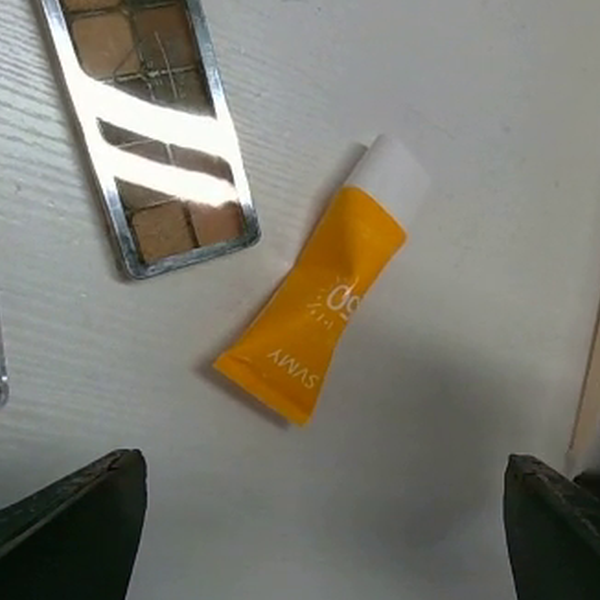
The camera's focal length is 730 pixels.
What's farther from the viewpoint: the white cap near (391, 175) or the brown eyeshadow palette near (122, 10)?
the white cap

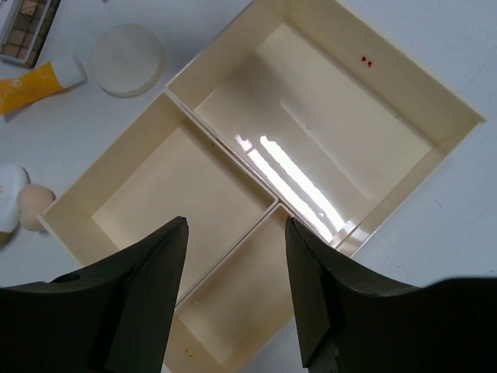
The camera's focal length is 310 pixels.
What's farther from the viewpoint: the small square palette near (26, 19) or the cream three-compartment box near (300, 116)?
the small square palette

